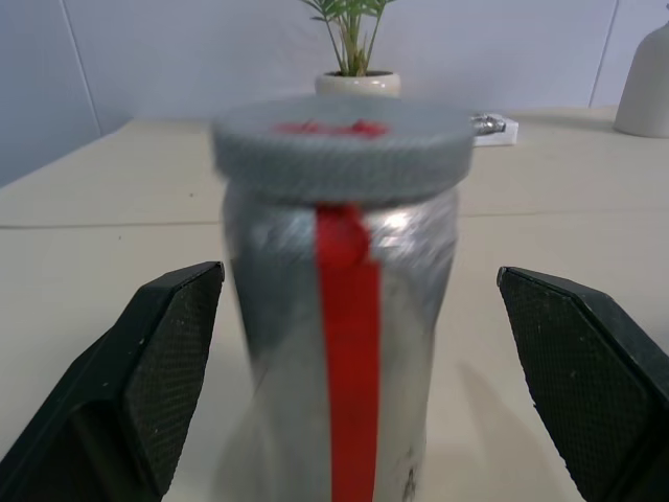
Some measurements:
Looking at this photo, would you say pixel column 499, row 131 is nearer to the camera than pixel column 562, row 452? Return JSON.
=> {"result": false}
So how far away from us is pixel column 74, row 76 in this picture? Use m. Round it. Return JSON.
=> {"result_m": 0.65}
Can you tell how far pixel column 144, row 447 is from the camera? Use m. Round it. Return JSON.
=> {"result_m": 0.06}
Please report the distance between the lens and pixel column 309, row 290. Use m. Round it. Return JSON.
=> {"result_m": 0.06}
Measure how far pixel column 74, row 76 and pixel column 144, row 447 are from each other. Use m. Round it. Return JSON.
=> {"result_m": 0.76}
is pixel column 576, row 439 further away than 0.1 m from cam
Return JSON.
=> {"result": false}
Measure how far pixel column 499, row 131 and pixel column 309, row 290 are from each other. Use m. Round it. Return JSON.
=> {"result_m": 0.47}
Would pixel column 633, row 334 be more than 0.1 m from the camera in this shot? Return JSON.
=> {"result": false}
